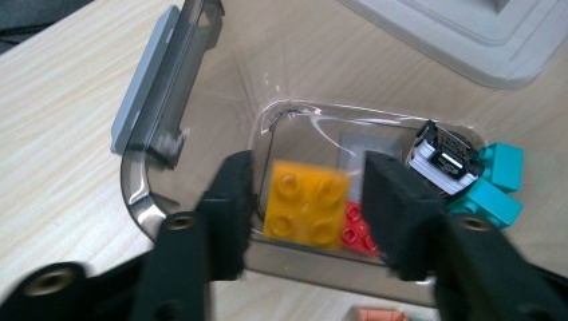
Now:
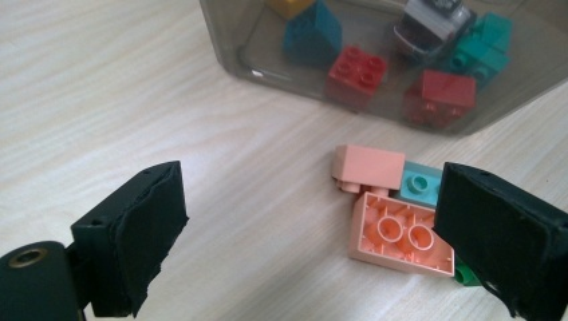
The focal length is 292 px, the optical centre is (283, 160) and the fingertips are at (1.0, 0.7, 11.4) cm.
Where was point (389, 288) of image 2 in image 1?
out of view
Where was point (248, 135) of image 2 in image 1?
[277, 299]
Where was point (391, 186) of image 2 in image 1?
out of view
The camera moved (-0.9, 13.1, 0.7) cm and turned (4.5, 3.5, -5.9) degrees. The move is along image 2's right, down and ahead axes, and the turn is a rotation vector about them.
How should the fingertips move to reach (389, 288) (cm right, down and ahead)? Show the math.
In image 1: out of view, so can't triangulate
Depth by eye ≈ 15.8 cm
Right of the camera = (x - centre x) · depth / focal length = (389 - 283) · 15.8 / 292 = 5.7 cm
Down from the camera = (y - centre y) · depth / focal length = (288 - 160) · 15.8 / 292 = 6.9 cm
From the fingertips = (right, down, depth) - fingertips = (5.7, 6.9, 15.8) - (1.0, 0.7, 11.4) = (4.7, 6.2, 4.4) cm
If I closed now, would that point be between the fingertips? no
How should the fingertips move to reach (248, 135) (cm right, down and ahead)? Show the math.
In image 1: (277, 299)
Lens distortion: small
With the camera's turn undone = (277, 299) rotated by (-4.5, -3.5, 5.9) degrees = (242, 327)
Shift in y = 327 - 135 = 192 px
Pixels from centre = 327 - 160 = 167 px
Depth = (focal length · move down - pixels from centre · move ahead) / shift = (292 · 13.1 - 167 · 0.7) / 192 = (3825.2 - 116.9) / 192 = 3708.3 / 192 = 19.3 cm
Right of the camera = (x - centre x) · depth / focal length = (248 - 283) · 19.3 / 292 = -2.3 cm
Down from the camera = (y - centre y) · depth / focal length = (135 - 160) · 19.3 / 292 = -1.7 cm
From the fingertips = (right, down, depth) - fingertips = (-2.3, -1.7, 19.3) - (1.0, 0.7, 11.4) = (-3.3, -2.4, 7.9) cm
If I closed now, would that point be between the fingertips? no
